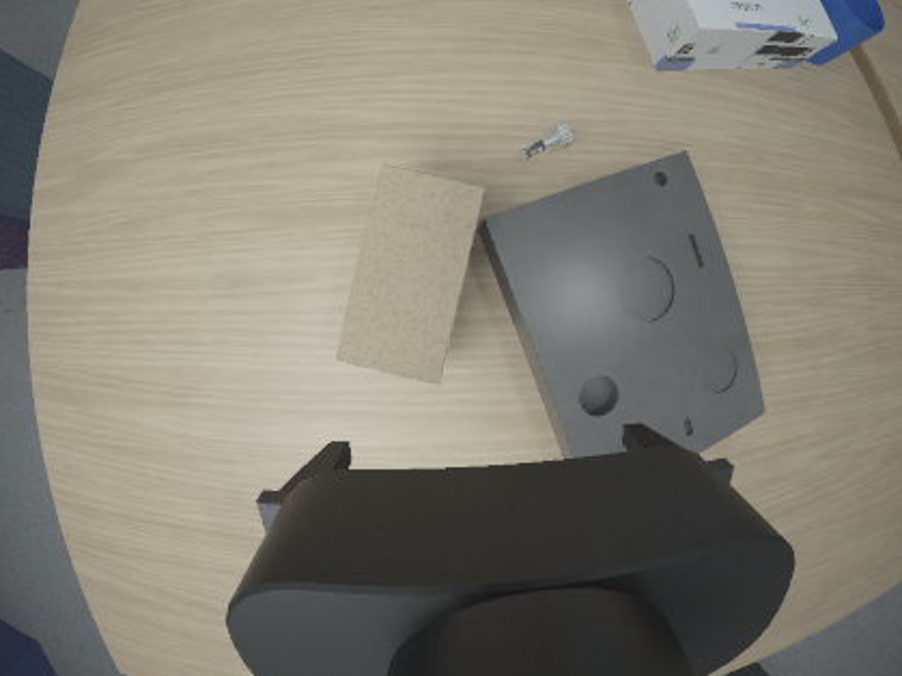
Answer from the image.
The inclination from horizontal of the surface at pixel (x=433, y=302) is 0°.
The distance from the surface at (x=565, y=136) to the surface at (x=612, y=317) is 13 centimeters.
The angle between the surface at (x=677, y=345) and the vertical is 90°.
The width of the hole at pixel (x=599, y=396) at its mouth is 3 centimeters.
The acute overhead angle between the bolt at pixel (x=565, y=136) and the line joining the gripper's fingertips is 28°.
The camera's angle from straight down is 5°.
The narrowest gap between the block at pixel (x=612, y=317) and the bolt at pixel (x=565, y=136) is 3 centimeters.
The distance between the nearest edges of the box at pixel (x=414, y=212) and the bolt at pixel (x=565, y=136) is 5 centimeters.
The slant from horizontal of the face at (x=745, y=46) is 90°.
